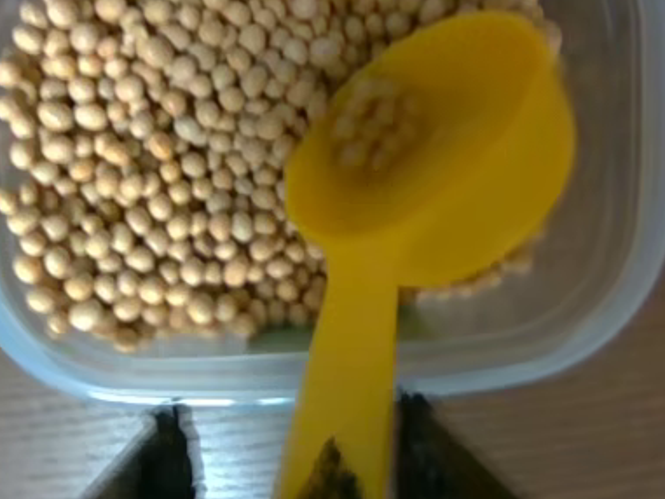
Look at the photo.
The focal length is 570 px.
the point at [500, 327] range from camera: 14.2 cm
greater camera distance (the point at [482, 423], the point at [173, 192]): the point at [482, 423]
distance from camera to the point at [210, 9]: 13.9 cm
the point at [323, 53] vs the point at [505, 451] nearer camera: the point at [323, 53]
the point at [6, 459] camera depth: 19.9 cm
